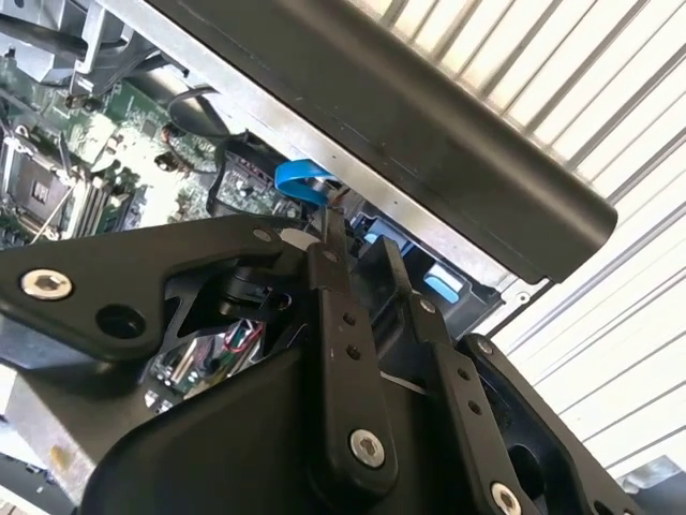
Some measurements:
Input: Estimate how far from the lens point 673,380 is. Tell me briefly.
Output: Maybe 13.8 inches.
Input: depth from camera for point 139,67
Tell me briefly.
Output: 8.1 inches, roughly.
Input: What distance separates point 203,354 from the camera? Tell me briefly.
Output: About 13.2 inches.
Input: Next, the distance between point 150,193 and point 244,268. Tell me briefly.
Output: The distance is about 11.7 inches.
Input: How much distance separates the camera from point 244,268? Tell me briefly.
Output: Around 4.1 inches.
